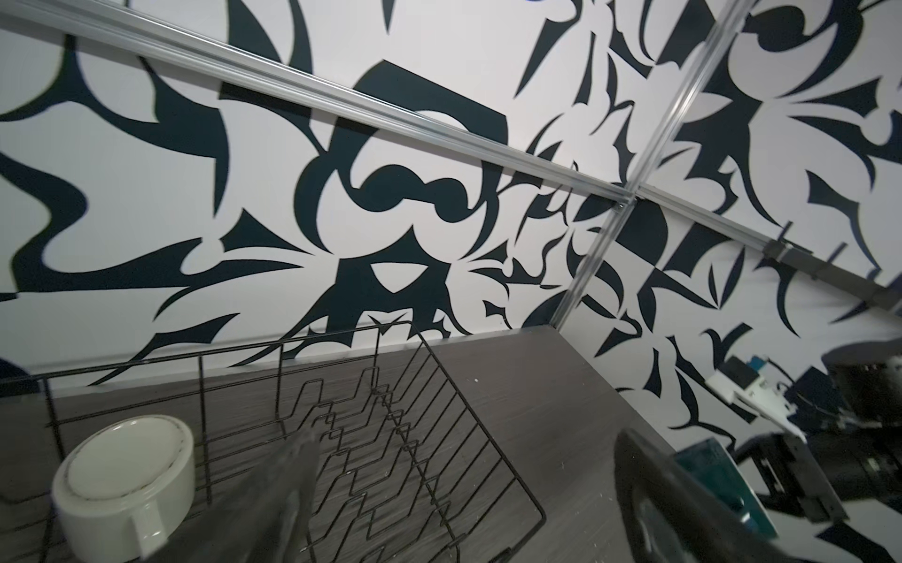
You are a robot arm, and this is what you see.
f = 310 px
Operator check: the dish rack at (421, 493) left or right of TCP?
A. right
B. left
B
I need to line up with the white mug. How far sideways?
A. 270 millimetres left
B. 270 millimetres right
A
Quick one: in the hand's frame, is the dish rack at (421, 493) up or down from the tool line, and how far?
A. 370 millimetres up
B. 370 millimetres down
B
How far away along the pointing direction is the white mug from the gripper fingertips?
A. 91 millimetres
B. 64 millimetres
A
